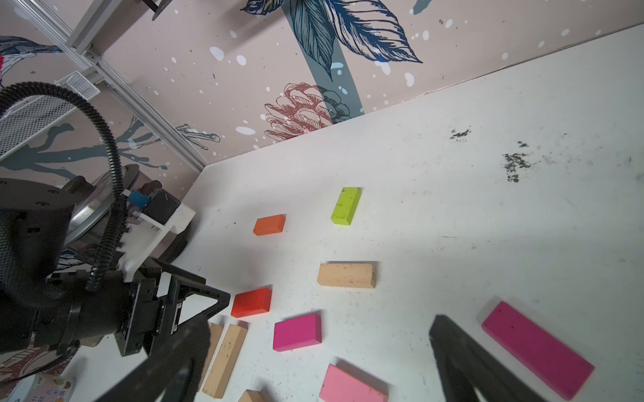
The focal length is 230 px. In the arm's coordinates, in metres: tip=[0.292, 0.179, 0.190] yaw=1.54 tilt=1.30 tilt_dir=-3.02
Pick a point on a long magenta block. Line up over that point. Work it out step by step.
Long magenta block: at (536, 354)
Spot straight below the gripper: (412, 394)
Gap right in the picture ≈ 0.102 m
Gap up in the picture ≈ 0.017 m
Picture right, in the arm's axes = (cos(yaw), sin(yaw)) = (cos(1.54), sin(1.54)) = (0.031, 1.000)
Picture up, in the arm's axes = (-sin(yaw), cos(yaw)) = (-1.000, 0.031)
Move = gap right × picture right + gap up × picture up = 0.102 × (0.031, 1.000) + 0.017 × (-1.000, 0.031) = (-0.014, 0.103) m
Goal = tip + move = (0.292, 0.179) + (-0.014, 0.103) = (0.278, 0.282) m
Distance to move = √((-0.014)² + 0.103²) = 0.104 m
Lined up before moving (within 0.02 m)? 0.104 ≥ 0.02, so no
